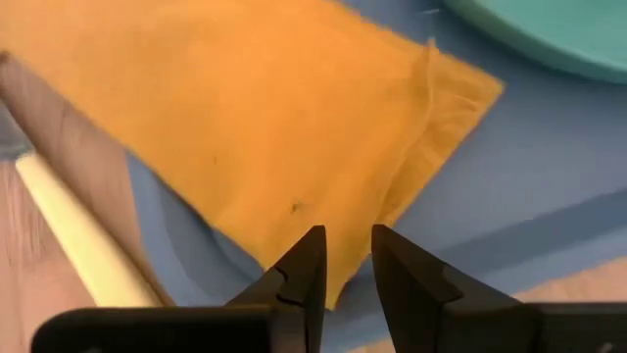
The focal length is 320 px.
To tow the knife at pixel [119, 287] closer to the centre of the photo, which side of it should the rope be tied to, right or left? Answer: right
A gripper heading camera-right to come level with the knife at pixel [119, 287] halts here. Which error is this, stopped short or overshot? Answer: overshot
